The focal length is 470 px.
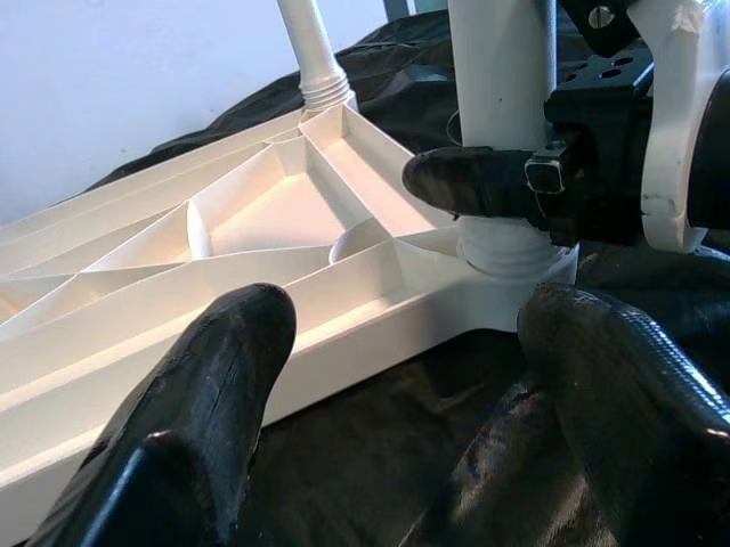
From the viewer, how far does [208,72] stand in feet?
2.197

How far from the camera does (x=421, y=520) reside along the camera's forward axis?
0.533 ft

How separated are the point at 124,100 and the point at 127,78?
0.029m

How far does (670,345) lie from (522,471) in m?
0.119

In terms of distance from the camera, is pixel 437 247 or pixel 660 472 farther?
pixel 437 247

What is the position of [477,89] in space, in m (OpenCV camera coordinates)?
(0.039, -0.067, 0.170)

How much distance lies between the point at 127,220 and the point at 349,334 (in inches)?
11.02

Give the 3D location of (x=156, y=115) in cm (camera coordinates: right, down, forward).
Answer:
(-29.3, -21.6, 63.8)

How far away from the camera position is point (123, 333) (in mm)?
262

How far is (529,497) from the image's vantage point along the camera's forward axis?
0.531 feet

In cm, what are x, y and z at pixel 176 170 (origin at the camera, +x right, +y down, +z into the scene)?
(-18.0, -9.5, 43.1)

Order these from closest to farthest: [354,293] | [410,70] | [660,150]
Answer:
[660,150] < [354,293] < [410,70]

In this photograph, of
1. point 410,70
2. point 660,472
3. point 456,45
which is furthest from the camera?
point 410,70

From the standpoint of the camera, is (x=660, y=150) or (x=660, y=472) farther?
(x=660, y=150)

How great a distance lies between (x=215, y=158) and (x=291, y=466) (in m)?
0.315

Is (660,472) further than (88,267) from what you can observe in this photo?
No

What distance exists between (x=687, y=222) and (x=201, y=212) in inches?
12.78

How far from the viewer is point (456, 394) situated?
199 millimetres

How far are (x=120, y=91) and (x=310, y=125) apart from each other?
332 millimetres

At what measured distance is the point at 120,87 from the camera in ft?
1.972

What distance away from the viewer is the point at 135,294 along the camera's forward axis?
27.1cm

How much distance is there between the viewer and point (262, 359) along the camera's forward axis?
85 mm

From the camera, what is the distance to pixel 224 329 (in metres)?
0.075
